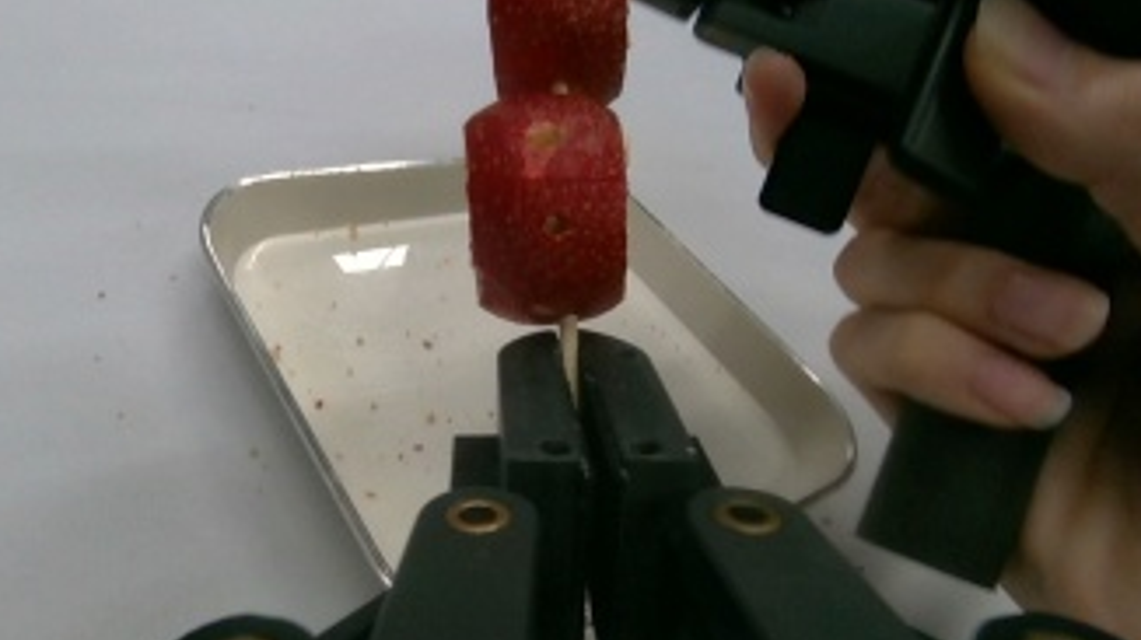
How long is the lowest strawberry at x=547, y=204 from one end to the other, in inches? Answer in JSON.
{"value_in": 1.1}

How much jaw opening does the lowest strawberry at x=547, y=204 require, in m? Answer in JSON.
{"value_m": 0.019}

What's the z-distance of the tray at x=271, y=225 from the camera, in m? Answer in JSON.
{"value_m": 0.220}

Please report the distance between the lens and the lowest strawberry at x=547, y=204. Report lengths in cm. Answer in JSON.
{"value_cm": 8.8}

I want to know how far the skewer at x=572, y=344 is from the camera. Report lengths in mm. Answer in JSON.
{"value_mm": 98}

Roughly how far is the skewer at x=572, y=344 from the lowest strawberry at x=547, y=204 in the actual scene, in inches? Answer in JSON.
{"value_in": 0.8}

